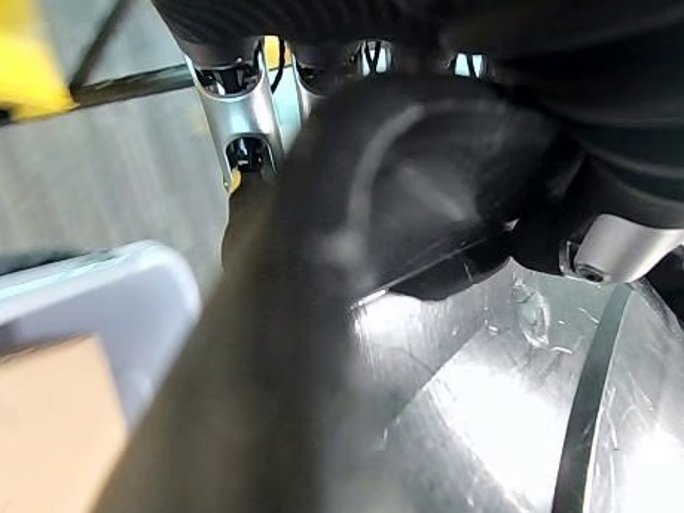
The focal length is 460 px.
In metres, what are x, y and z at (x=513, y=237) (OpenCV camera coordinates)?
(0.038, -0.004, 0.103)

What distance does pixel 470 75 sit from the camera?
77 millimetres

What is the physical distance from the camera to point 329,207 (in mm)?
81

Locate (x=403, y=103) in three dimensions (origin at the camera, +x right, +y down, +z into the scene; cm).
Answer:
(1.0, -2.4, 7.8)

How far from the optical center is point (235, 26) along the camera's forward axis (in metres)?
0.077

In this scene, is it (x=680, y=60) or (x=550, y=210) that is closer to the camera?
(x=680, y=60)

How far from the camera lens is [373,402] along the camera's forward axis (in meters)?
0.068

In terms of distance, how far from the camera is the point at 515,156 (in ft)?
0.264

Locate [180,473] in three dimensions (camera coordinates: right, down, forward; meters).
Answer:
(-0.021, 0.028, 0.059)

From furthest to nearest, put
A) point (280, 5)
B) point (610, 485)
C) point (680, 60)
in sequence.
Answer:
1. point (610, 485)
2. point (280, 5)
3. point (680, 60)

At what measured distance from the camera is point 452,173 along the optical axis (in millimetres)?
85

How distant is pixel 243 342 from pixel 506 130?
0.053 m

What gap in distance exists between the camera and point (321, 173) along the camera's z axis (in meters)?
0.082

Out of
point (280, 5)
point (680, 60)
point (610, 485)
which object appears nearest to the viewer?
point (680, 60)

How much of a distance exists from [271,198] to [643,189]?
6.3cm

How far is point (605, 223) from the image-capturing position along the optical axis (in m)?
0.080

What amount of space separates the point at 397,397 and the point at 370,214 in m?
0.033

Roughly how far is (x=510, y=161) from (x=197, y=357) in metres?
0.062

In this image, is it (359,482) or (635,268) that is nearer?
(359,482)

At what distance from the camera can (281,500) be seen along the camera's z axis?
5.4cm

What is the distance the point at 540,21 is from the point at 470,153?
0.027 m

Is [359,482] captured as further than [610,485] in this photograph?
No
